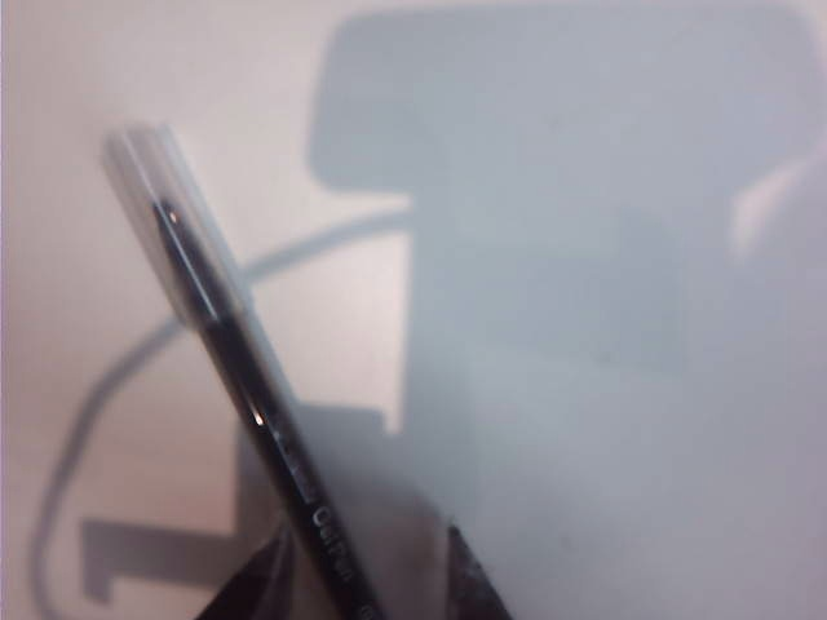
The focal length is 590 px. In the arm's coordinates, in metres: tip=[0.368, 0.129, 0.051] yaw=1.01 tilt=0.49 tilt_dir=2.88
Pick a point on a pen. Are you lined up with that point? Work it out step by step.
Pen: pixel (178, 235)
Where the gripper would land: (392, 489)
Error right in the image ≈ -0.042 m
Error up in the image ≈ 0.049 m
Image right, in the arm's axes = (cos(yaw), sin(yaw)) = (cos(1.01), sin(1.01)) = (0.532, 0.847)
Image up, in the arm's axes = (-sin(yaw), cos(yaw)) = (-0.847, 0.532)
Move = error right · image right + error up · image up = -0.042 · (0.532, 0.847) + 0.049 · (-0.847, 0.532) = (-0.064, -0.010) m
Goal = tip + move = (0.368, 0.129) + (-0.064, -0.010) = (0.304, 0.119) m
Length of the move = √((-0.064)² + (-0.010)²) = 0.065 m
Lined up (within 0.02 m)? 0.065 ≥ 0.02, so no
